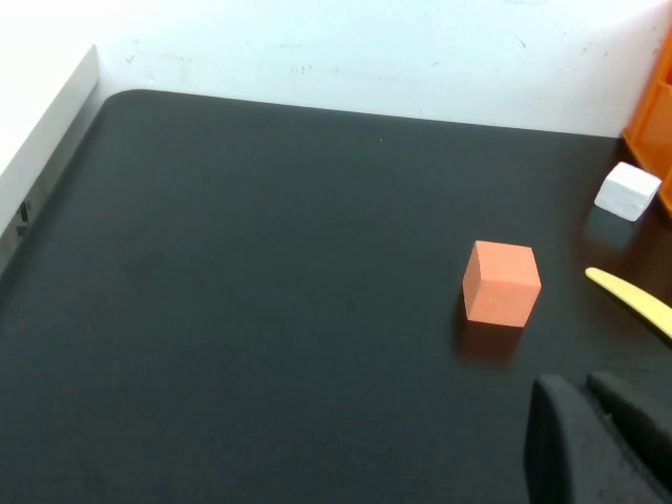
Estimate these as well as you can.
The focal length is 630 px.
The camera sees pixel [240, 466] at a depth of 31.2cm.
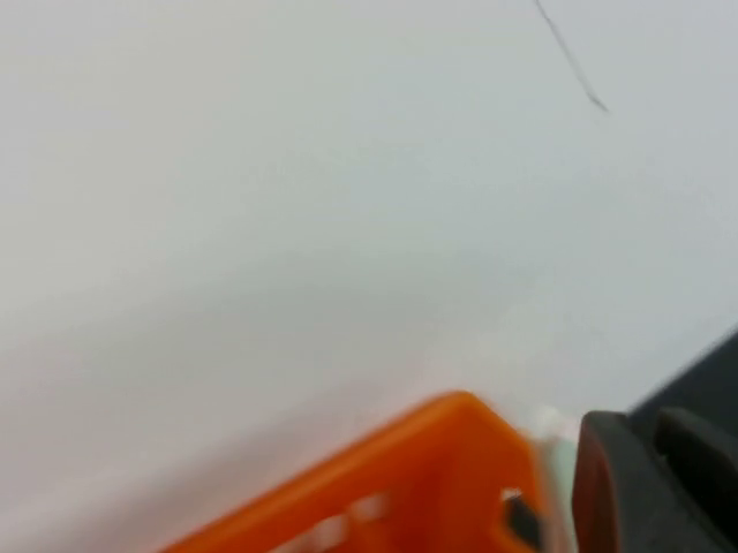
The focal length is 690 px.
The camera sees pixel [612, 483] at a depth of 8.9cm.
